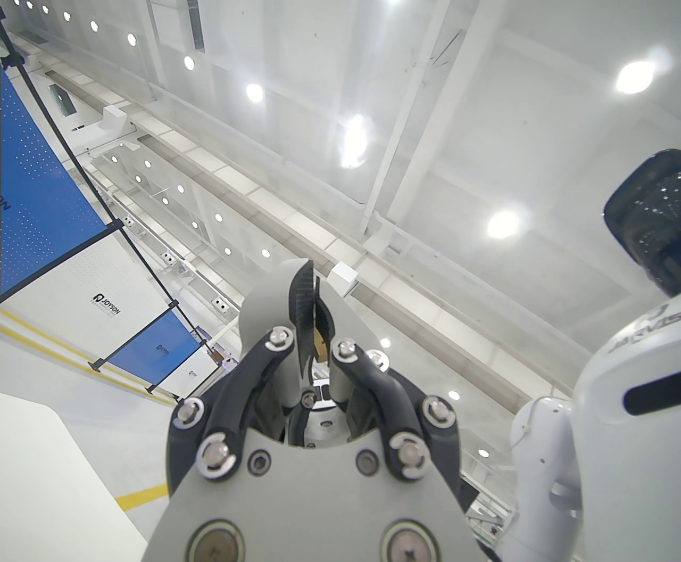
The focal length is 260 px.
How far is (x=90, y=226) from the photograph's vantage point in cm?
192.8

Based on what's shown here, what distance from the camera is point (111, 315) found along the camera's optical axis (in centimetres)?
258.9

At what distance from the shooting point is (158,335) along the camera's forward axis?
11.034 feet

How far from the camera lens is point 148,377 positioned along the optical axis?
12.280ft

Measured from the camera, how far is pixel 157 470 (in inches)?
86.85

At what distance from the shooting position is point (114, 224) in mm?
2082

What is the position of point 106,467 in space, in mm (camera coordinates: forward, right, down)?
(1612, -1487, 1263)

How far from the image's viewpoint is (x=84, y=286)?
217.3 cm

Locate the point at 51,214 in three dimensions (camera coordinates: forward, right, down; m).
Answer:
(1.654, -1.904, -0.488)

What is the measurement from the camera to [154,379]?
3887 millimetres

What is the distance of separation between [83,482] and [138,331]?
321.0 centimetres

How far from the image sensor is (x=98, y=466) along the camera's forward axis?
1.544 m

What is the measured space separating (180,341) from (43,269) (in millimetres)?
2255

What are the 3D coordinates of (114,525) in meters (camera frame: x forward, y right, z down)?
(0.375, -0.347, 0.404)

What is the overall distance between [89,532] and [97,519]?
0.130 ft
